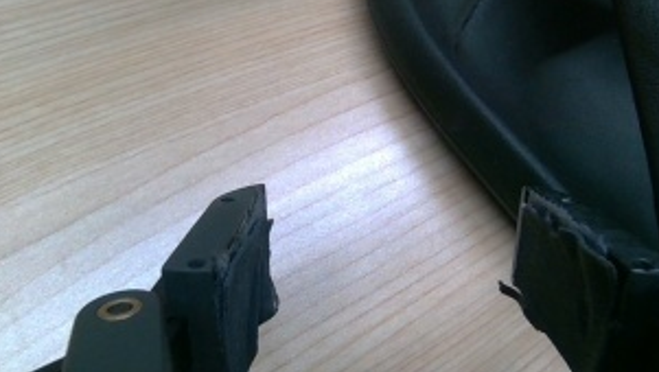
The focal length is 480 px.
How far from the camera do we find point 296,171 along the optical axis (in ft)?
0.494

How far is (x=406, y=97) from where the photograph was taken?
0.168 m

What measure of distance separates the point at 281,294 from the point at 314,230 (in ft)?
0.071

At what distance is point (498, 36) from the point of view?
0.547ft

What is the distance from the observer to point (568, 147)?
15.1 centimetres

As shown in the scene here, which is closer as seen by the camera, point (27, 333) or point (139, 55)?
point (27, 333)

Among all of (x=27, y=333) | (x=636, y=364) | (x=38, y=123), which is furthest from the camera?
(x=38, y=123)

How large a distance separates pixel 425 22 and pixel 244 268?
0.363 ft

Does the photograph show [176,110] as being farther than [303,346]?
Yes

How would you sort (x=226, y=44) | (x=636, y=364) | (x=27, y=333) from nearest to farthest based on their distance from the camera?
1. (x=636, y=364)
2. (x=27, y=333)
3. (x=226, y=44)

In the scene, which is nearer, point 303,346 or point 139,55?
point 303,346

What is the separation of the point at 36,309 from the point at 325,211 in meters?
0.082

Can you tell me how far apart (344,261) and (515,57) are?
3.65 inches

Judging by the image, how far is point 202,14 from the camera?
0.168m

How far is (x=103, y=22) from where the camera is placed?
16.1cm

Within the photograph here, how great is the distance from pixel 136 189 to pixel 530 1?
151 mm

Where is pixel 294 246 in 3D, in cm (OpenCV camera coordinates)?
(-1.0, 1.8, 14.1)

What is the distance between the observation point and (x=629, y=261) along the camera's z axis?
0.224 ft

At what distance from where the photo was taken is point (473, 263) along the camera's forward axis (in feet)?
0.484

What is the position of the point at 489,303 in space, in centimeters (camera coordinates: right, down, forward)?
(4.9, 3.6, 14.3)

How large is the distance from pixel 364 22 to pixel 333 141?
51 mm

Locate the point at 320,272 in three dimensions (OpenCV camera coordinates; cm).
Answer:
(-0.2, 2.6, 13.9)

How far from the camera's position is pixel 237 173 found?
0.147 metres
